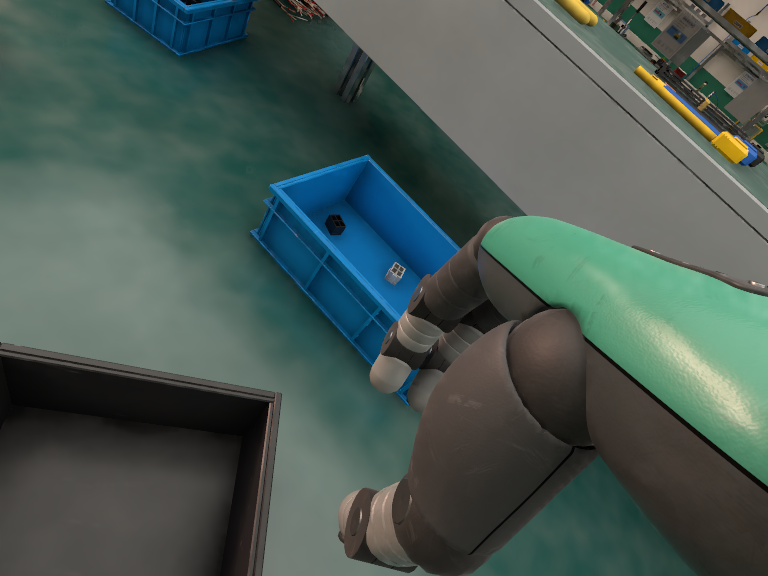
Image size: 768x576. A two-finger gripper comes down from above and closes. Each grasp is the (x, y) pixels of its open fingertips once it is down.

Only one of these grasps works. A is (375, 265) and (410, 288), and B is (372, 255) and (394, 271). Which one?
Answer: A

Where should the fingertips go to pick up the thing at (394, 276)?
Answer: [[381, 268], [403, 284]]

